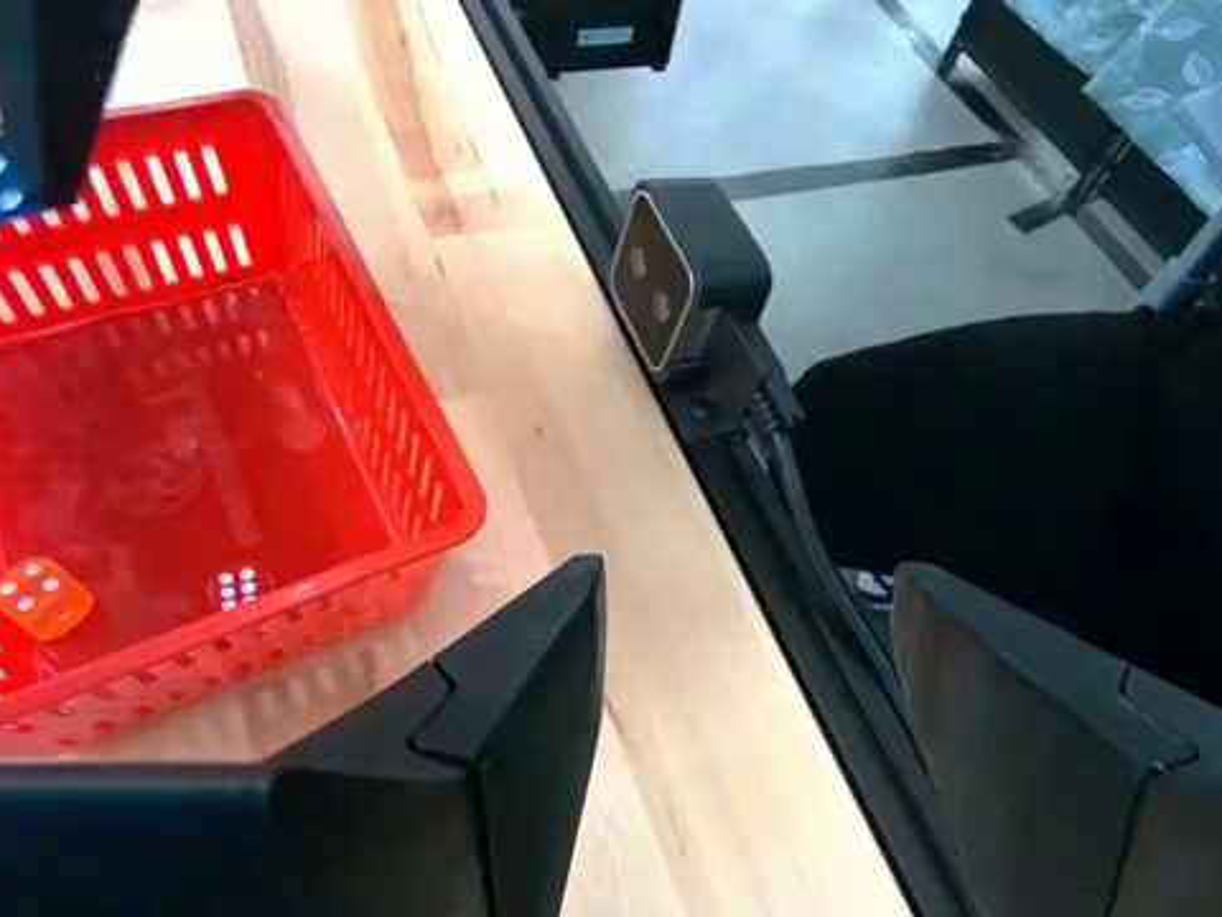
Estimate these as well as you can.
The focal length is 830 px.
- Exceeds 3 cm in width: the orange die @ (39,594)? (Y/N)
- N
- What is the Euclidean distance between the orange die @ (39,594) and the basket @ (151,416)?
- approx. 6.1 cm
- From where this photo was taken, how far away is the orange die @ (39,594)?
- approx. 18.7 cm
